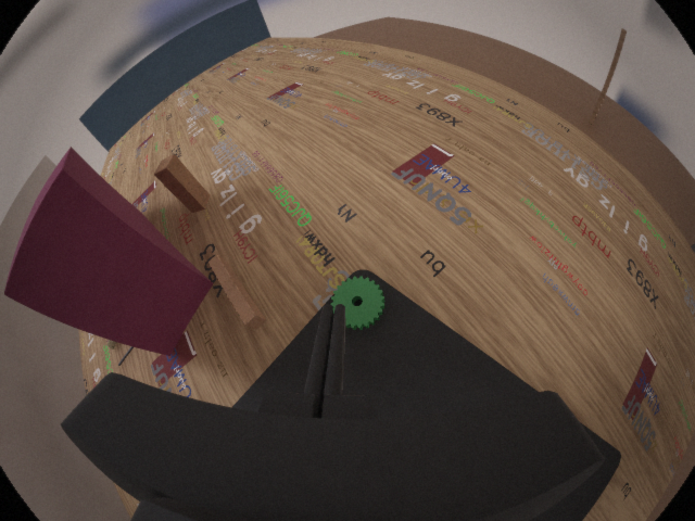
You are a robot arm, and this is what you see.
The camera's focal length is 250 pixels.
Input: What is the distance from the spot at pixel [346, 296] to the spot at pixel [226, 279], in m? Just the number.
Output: 0.106
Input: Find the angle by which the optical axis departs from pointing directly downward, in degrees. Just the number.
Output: 28
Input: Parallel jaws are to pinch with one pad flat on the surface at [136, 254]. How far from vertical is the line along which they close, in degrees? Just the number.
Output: 90
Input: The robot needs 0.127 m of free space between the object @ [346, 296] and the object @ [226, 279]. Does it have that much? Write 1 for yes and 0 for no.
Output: 0
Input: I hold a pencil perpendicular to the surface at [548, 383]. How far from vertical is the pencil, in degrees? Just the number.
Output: 0
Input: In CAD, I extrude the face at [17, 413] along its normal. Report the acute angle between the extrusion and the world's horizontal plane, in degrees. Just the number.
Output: 0
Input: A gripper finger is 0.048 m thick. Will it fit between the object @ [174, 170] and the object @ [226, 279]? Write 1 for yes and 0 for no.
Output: 1
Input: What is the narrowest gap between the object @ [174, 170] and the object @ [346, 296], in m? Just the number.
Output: 0.209
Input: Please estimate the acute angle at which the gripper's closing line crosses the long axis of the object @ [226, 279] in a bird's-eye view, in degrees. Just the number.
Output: 47
